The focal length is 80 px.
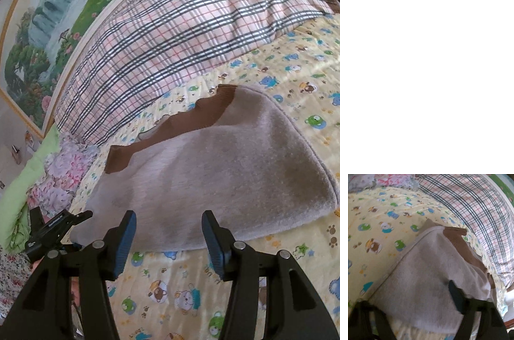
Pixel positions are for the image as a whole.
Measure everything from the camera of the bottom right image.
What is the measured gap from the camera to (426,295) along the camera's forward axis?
98 mm

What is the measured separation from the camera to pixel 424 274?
0.11 m

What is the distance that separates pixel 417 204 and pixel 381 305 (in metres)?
0.31

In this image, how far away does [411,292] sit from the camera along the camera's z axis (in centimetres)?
9.1

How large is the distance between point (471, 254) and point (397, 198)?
338 millimetres

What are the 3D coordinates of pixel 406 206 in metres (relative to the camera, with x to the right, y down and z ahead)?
(-0.075, -0.163, 0.210)

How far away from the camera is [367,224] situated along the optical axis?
0.11 meters

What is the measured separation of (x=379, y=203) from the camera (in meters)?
0.15

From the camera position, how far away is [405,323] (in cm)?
6.9

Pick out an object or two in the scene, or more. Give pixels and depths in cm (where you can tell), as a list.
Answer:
- small grey garment (426, 273): 11.3 cm
- yellow cartoon-print sheet (356, 237)
- brown band (456, 237)

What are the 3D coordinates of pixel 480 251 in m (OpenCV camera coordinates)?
(0.263, -0.029, 0.361)

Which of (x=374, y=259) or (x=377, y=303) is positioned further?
(x=374, y=259)

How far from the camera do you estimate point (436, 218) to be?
262mm

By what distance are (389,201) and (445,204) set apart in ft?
0.99

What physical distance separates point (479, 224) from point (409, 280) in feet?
1.50

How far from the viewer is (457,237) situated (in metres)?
0.23

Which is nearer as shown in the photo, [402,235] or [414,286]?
[414,286]

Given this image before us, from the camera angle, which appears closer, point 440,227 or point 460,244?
point 440,227
